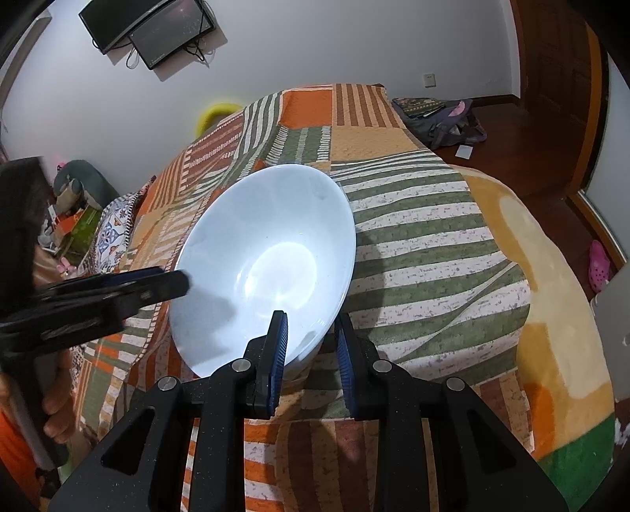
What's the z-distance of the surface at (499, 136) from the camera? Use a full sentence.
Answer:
The surface at (499, 136) has a depth from the camera of 0.961 meters.
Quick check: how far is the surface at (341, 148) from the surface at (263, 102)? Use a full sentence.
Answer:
The vector from the surface at (341, 148) to the surface at (263, 102) has a length of 0.322 meters.
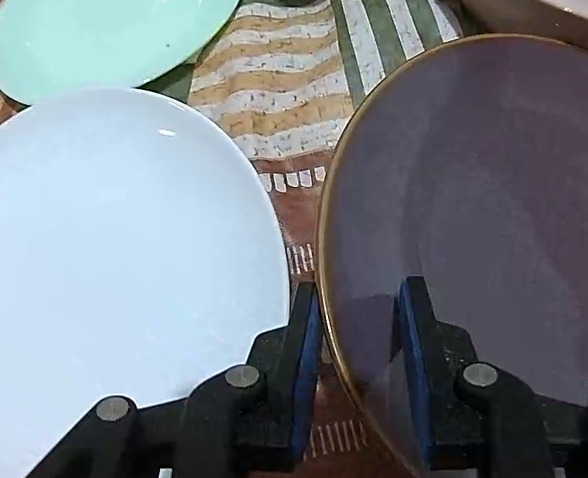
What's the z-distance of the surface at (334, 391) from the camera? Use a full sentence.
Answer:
The surface at (334, 391) has a depth from the camera of 0.153 meters.
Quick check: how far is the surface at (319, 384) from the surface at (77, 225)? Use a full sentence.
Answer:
The vector from the surface at (319, 384) to the surface at (77, 225) has a length of 0.125 meters.
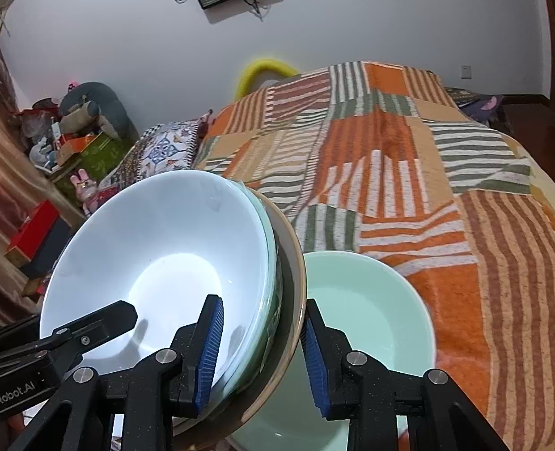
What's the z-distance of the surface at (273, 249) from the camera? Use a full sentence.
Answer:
The surface at (273, 249) has a depth from the camera of 0.104 meters.
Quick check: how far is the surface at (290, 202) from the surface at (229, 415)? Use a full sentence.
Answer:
The vector from the surface at (290, 202) to the surface at (229, 415) has a length of 0.333 meters.
